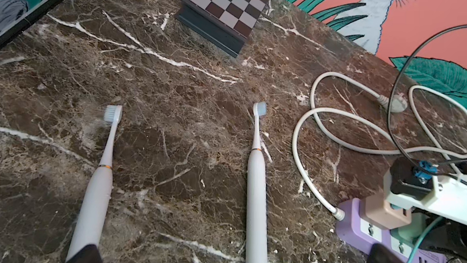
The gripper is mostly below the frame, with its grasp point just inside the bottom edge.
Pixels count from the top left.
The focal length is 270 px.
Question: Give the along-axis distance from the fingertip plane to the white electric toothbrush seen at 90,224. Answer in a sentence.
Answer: Only counting the approach direction, the white electric toothbrush seen at 90,224 is forward of the fingertip plane by 11.6 cm.

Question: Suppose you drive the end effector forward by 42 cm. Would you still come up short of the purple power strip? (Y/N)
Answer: N.

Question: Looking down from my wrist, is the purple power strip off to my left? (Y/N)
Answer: N.

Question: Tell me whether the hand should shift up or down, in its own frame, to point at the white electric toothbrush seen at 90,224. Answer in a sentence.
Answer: To aim directly at the white electric toothbrush seen at 90,224, the end effector must shift, in its own frame, down.

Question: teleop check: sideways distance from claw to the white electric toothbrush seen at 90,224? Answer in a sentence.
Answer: The lateral offset of the white electric toothbrush seen at 90,224 from the gripper fingertips is 13.2 cm to the left.

